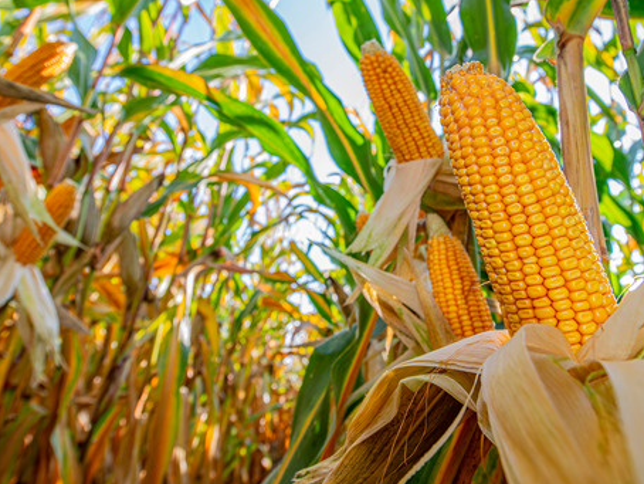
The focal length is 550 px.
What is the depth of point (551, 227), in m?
0.27
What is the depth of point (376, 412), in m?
0.27
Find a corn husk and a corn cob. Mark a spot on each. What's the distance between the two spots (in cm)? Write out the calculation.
Corn husk: at (396, 209), depth ≈ 42.9 cm
Corn cob: at (522, 210), depth ≈ 27.6 cm
Difference in the image plane ≈ 5.3 cm
Depth difference = 42.9 − 27.6 = 15.3 cm
Straight-line distance = √(difference in the image plane² + depth difference²) = √(5.3² + 15.3²) = 16.2 cm
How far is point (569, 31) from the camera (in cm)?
35.1
